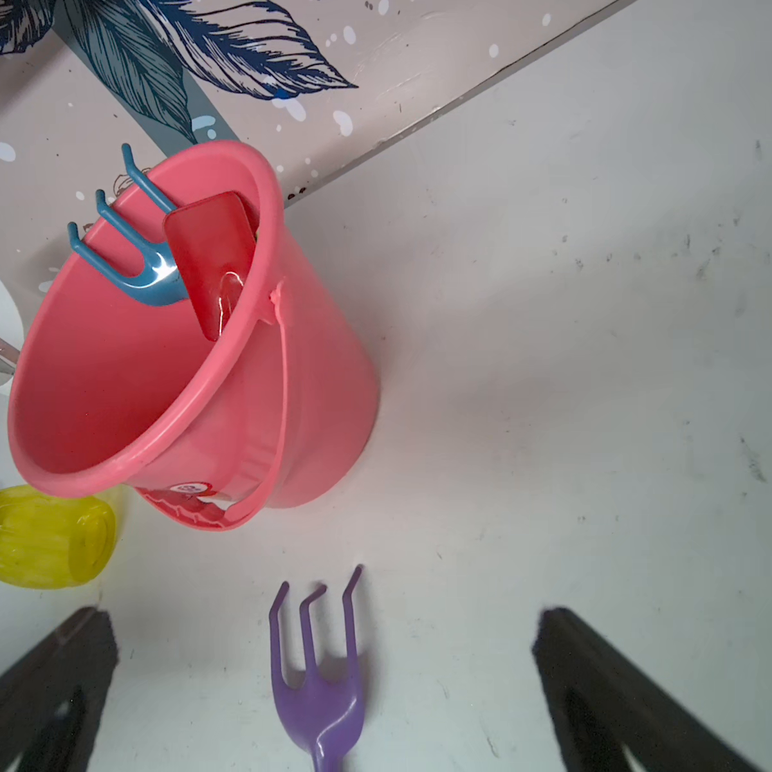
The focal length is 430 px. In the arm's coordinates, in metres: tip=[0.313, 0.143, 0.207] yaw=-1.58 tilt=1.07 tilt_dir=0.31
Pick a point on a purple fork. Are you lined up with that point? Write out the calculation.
Purple fork: pixel (320, 711)
Spot straight below the gripper: (500, 642)
Error right in the image ≈ -0.106 m
Error up in the image ≈ -0.035 m
Image right, in the arm's axes = (cos(yaw), sin(yaw)) = (cos(-1.58), sin(-1.58)) = (-0.009, -1.000)
Image up, in the arm's axes = (-sin(yaw), cos(yaw)) = (1.000, -0.009)
Move = error right * image right + error up * image up = -0.106 * (-0.009, -1.000) + (-0.035) * (1.000, -0.009) = (-0.034, 0.106) m
New position = tip + move = (0.313, 0.143) + (-0.034, 0.106) = (0.279, 0.249) m
Distance to move = sqrt((-0.034)^2 + 0.106^2) = 0.111 m
Lined up (within 0.02 m)? 0.111 >= 0.02, so no
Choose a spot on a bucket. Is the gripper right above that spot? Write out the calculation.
Bucket: pixel (230, 427)
Spot straight below the gripper: (500, 642)
Error right in the image ≈ -0.090 m
Error up in the image ≈ 0.087 m
Image right, in the arm's axes = (cos(yaw), sin(yaw)) = (cos(-1.58), sin(-1.58)) = (-0.009, -1.000)
Image up, in the arm's axes = (-sin(yaw), cos(yaw)) = (1.000, -0.009)
Move = error right * image right + error up * image up = -0.090 * (-0.009, -1.000) + 0.087 * (1.000, -0.009) = (0.088, 0.089) m
New position = tip + move = (0.313, 0.143) + (0.088, 0.089) = (0.401, 0.232) m
Distance to move = sqrt(0.088^2 + 0.089^2) = 0.125 m
Lined up (within 0.02 m)? 0.125 >= 0.02, so no
